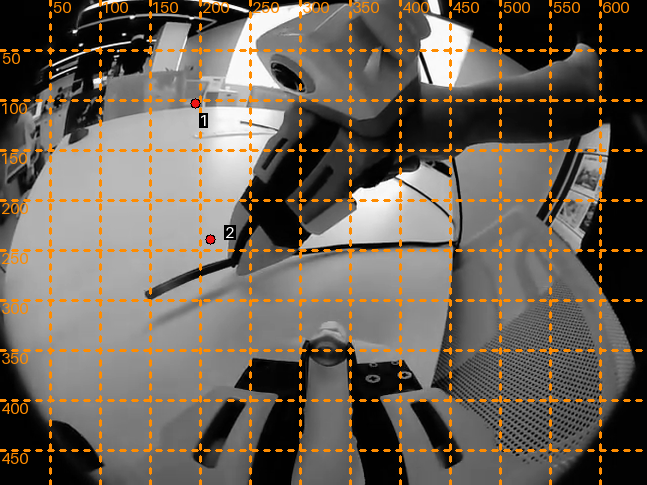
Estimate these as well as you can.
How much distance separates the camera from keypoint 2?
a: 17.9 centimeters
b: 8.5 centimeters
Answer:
a
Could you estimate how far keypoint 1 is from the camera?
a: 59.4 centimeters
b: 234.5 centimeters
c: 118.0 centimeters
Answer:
b
